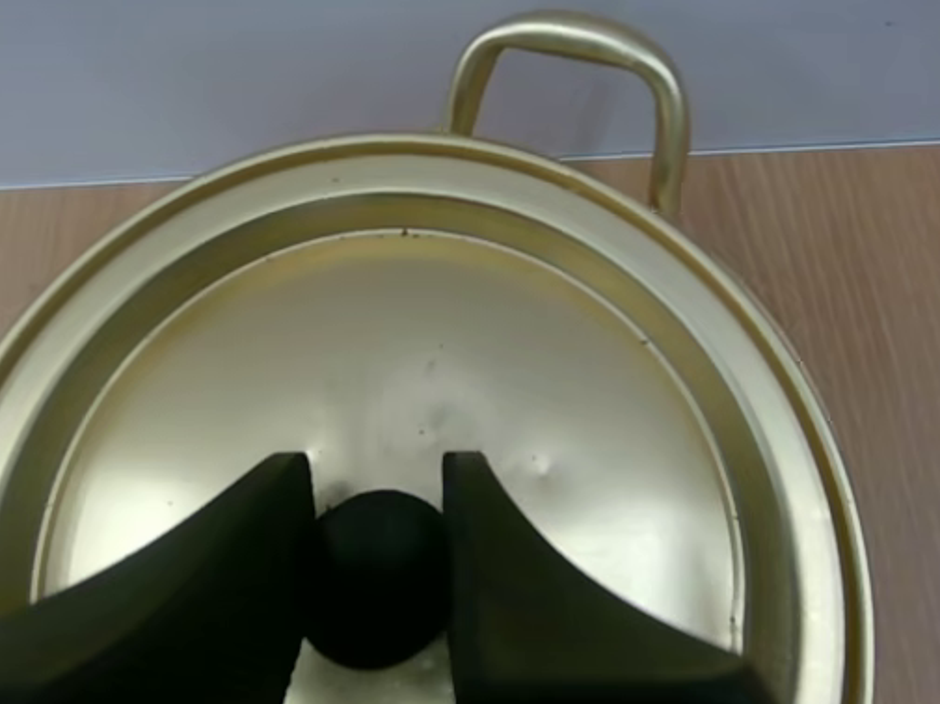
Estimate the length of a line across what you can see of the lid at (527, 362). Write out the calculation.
Actual size ≈ 15.2 cm
Edge pixels: (32, 309), (813, 393)
Size in pixels = √((813 − 32)² + (393 − 309)²) = 786 px
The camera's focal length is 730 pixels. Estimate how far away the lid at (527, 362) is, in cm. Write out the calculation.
Depth = focal length × actual size ÷ size in pixels = 730 × 15.2 ÷ 786 = 14.1 cm
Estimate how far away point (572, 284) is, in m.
0.145
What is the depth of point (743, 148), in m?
0.232
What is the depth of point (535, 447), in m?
0.140
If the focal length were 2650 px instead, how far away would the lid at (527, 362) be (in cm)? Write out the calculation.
Depth = focal length × actual size ÷ size in pixels = 2650 × 15.2 ÷ 786 = 51.2 cm
